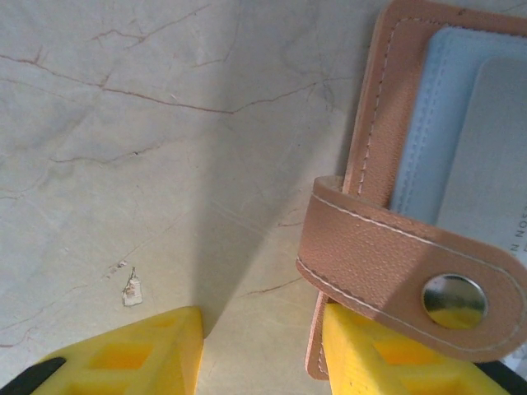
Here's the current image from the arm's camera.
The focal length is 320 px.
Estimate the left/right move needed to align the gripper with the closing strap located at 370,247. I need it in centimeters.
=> Should be 2.0 centimeters right.
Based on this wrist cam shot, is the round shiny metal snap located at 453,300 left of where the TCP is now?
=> no
